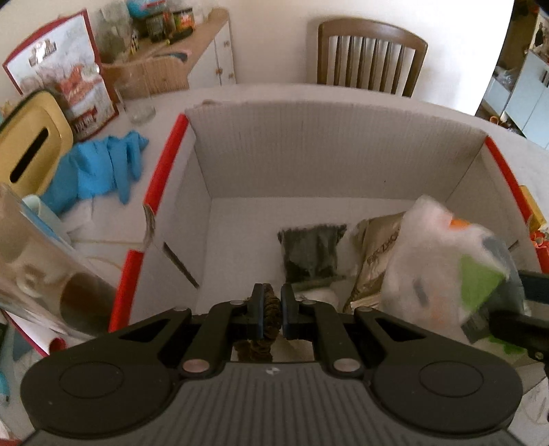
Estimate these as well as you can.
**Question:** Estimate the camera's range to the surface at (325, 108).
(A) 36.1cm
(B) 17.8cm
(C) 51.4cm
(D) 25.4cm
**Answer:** (B) 17.8cm

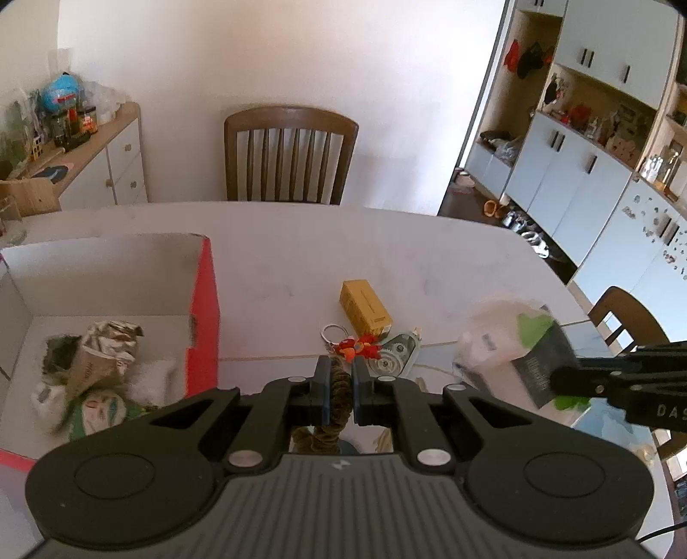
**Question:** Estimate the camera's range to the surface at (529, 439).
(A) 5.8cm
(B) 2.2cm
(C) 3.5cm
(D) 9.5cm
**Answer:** (A) 5.8cm

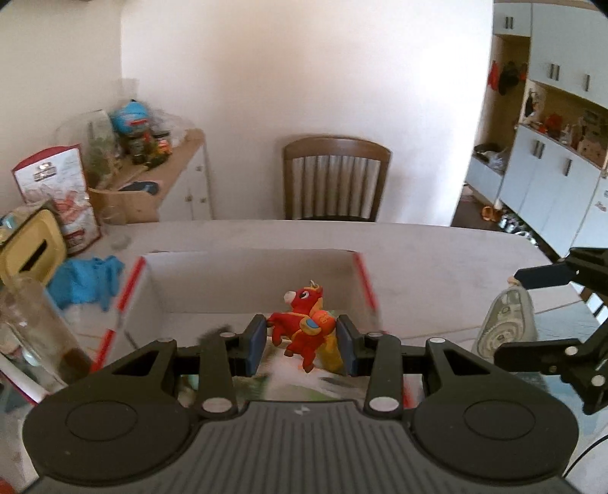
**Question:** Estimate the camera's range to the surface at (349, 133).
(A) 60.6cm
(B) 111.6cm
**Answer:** (B) 111.6cm

